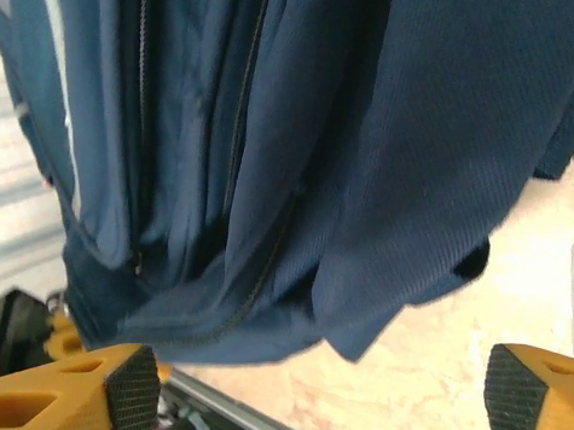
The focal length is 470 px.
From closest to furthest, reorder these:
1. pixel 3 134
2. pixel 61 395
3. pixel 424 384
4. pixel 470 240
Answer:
pixel 61 395 < pixel 470 240 < pixel 424 384 < pixel 3 134

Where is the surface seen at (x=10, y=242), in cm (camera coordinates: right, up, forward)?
(-36.5, -3.5, 65.2)

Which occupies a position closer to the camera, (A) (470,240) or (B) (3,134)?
(A) (470,240)

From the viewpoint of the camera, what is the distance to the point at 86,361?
0.086 meters

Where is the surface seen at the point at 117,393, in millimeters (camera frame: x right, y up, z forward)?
(-28, -30, 82)

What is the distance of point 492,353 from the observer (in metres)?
0.092

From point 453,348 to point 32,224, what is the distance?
2.050 feet

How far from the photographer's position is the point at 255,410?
41.8 centimetres

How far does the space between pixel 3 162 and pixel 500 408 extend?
0.700 metres

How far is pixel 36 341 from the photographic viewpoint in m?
0.260

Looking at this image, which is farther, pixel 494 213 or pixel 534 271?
pixel 534 271

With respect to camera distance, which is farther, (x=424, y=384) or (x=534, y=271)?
(x=424, y=384)

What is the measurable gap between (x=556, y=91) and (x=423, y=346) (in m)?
0.155

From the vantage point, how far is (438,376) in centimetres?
21.7

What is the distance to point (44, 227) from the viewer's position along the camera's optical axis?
67.4cm

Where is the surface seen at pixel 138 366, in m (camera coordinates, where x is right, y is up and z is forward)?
(-0.027, -0.028, 0.089)

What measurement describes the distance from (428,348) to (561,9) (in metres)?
0.166

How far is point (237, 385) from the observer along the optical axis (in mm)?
414

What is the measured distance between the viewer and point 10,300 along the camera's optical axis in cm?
26.6

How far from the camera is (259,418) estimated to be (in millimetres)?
426

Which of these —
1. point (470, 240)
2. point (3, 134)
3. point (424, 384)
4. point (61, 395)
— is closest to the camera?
point (61, 395)

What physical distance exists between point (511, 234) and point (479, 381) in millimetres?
75
